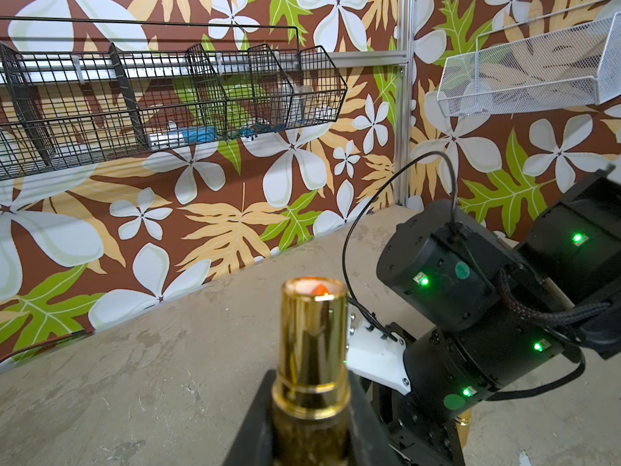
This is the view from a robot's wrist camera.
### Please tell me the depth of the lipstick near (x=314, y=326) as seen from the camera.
0.065 m.

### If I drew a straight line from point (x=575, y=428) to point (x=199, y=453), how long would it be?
0.401 m.

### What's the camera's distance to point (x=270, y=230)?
0.720 m.

